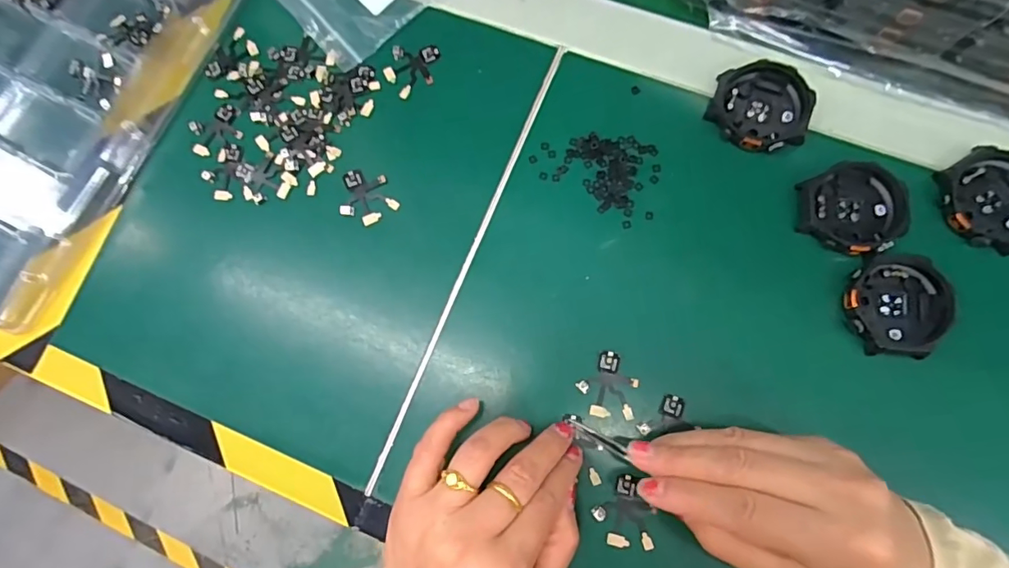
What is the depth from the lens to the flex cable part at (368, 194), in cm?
29.6
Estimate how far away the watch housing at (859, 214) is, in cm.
27.3
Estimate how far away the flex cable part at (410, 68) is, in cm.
30.9
